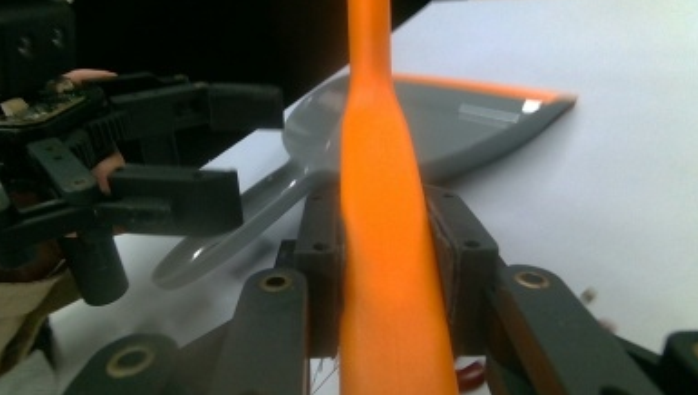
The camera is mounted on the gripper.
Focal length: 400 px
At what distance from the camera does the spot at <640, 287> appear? It's about 15.3 cm away.
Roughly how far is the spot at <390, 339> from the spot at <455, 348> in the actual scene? approx 1.6 cm
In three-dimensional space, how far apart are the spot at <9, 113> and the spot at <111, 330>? I'd say 15.1 cm.
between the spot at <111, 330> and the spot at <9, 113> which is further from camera Farther: the spot at <111, 330>
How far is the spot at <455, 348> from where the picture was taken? Around 7.9 cm.
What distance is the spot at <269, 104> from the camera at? The spot at <269, 104> sits about 20.6 cm away.
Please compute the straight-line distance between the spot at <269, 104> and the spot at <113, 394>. ~17.2 cm
